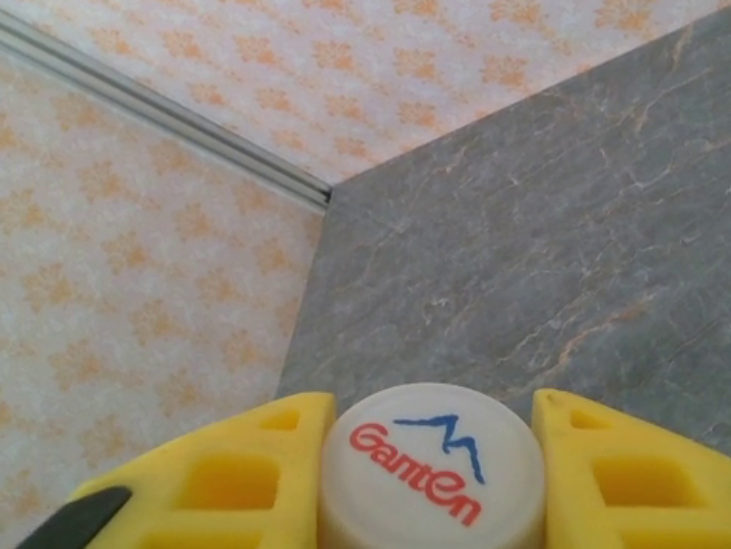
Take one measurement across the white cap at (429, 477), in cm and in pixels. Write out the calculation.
Physical size ≈ 2.5 cm
Edges: (322, 477), (543, 477)
Size in pixels = 543 - 322 = 221 px
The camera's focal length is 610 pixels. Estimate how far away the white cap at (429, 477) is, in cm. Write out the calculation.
Depth = focal length * physical size / size in pixels = 610 * 2.5 / 221 = 6.9 cm
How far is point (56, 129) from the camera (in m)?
0.73
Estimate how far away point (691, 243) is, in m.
0.42
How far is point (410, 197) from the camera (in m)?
0.72
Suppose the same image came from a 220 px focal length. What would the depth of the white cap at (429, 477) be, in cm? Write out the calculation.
Depth = focal length * physical size / size in pixels = 220 * 2.5 / 221 = 2.5 cm
